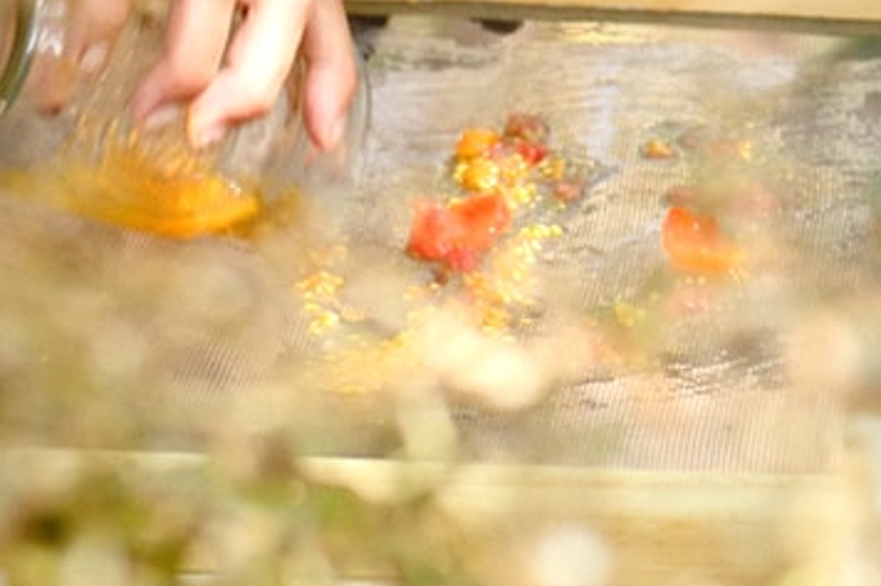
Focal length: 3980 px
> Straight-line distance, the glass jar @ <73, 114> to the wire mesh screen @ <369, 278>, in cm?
about 12.3 cm
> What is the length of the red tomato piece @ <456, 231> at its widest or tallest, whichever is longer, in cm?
about 3.9 cm
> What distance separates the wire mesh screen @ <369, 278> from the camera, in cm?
about 144.0 cm
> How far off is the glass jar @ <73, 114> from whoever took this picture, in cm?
about 144.1 cm
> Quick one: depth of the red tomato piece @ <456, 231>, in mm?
about 1469 mm
